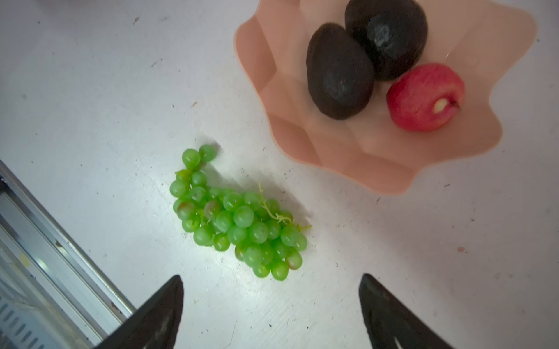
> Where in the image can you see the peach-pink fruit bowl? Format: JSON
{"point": [378, 169]}
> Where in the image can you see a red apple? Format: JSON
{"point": [424, 96]}
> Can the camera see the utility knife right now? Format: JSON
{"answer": false}
